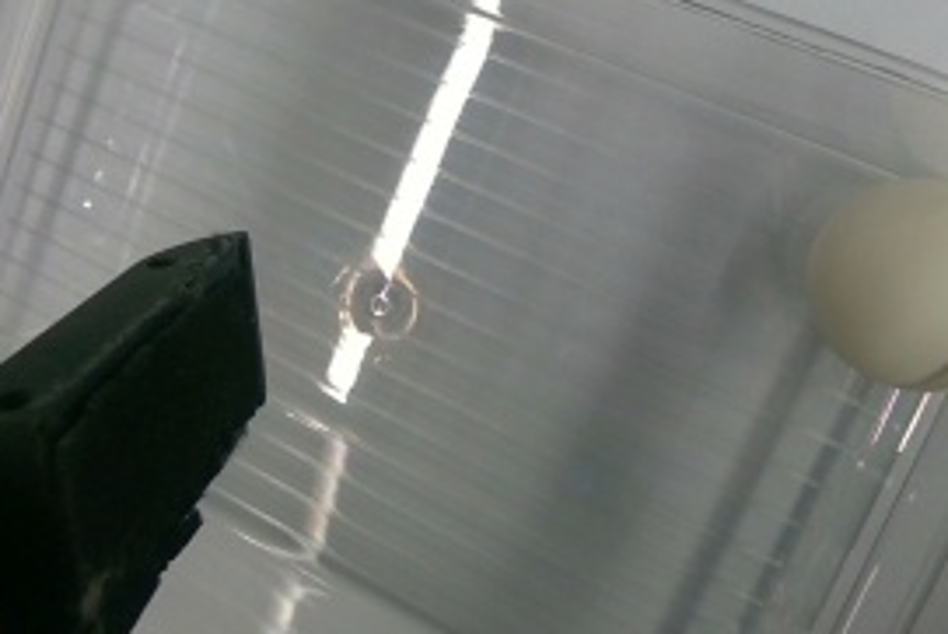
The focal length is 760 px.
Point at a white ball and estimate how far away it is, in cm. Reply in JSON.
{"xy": [904, 278], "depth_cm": 13.2}
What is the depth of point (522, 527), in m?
0.195
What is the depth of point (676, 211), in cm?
18.2
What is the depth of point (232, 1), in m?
0.206
